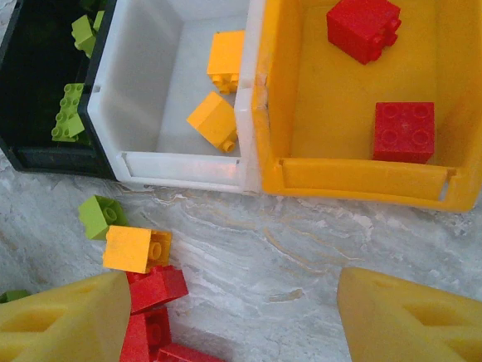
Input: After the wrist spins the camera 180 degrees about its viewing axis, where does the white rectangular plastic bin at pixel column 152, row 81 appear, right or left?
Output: right
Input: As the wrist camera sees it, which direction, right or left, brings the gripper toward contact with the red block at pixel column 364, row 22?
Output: right
